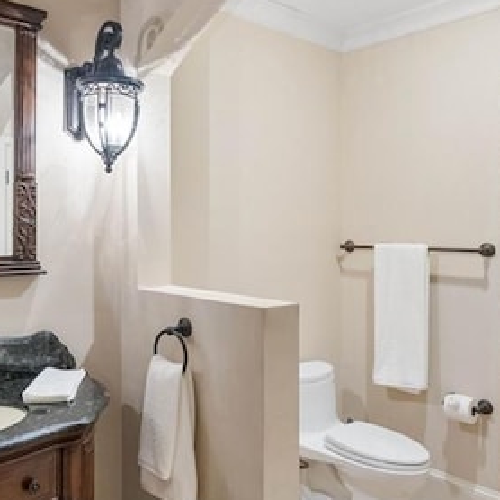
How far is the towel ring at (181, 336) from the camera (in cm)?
180.8
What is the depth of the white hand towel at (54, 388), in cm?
161.3
